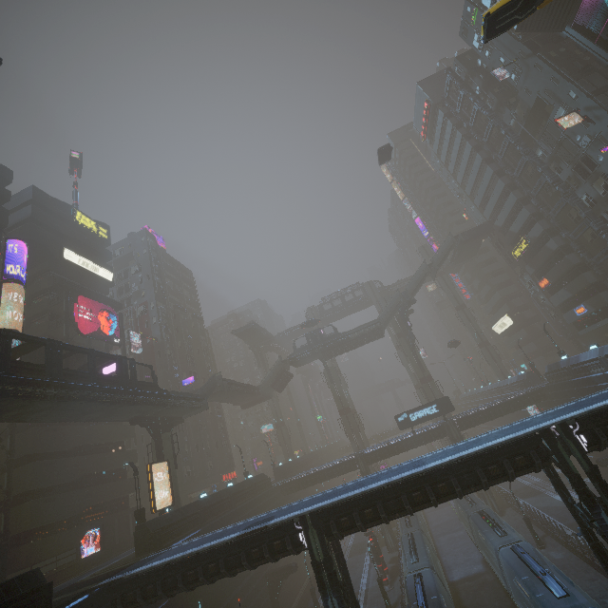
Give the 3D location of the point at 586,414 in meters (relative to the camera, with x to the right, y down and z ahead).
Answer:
(13.77, 5.39, 14.81)

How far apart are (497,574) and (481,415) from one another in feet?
68.2

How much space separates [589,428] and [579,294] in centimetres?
3591

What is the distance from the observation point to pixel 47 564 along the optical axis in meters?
24.7

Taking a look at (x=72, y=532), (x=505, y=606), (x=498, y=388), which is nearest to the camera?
(x=505, y=606)

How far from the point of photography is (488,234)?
56812 mm

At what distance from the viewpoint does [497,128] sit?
154ft

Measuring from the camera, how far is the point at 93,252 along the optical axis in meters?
45.2

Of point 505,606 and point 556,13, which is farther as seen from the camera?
point 556,13

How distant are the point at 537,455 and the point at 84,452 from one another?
39798 mm

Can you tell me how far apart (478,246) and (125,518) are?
2727 inches

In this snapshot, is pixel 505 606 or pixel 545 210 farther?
pixel 545 210

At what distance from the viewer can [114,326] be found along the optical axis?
131ft

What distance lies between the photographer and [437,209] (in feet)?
253

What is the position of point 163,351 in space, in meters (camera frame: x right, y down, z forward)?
(-22.56, 7.72, 48.94)

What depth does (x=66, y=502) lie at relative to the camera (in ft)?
90.5

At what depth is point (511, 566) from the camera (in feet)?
66.1

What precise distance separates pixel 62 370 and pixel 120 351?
108 feet

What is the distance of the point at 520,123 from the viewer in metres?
41.9

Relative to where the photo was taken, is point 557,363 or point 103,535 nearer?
point 103,535

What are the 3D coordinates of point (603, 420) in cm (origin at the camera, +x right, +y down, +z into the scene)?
(1444, 561, 1465)

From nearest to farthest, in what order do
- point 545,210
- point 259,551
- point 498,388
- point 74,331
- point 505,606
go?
point 259,551 → point 505,606 → point 74,331 → point 545,210 → point 498,388

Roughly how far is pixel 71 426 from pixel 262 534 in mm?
25697
